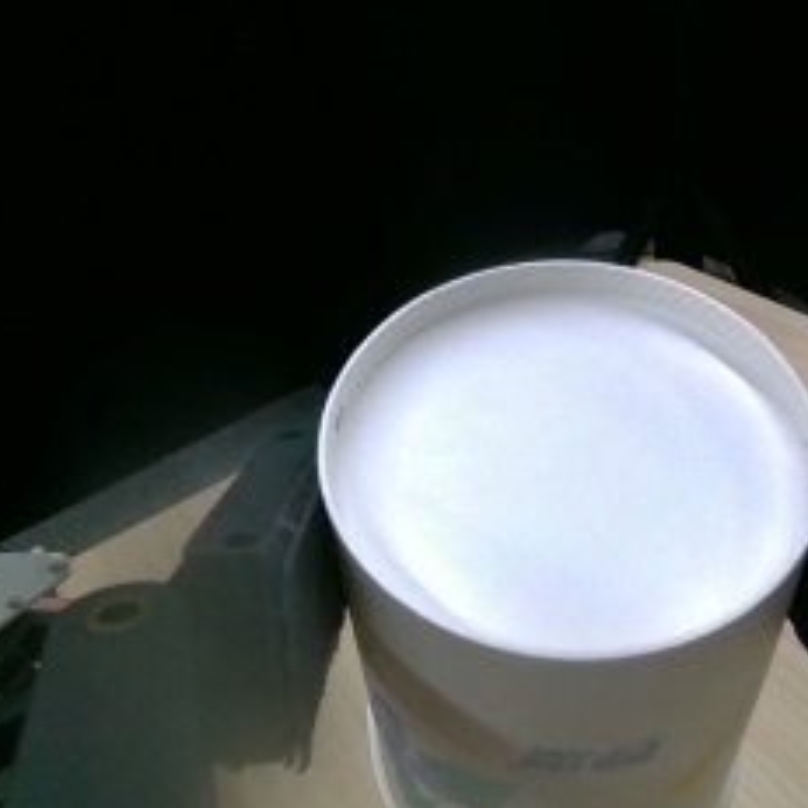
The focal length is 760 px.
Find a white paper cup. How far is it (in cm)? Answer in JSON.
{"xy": [571, 442], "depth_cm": 8.4}
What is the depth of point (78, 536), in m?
1.384
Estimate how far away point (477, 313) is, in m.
0.095
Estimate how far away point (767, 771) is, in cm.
30.5
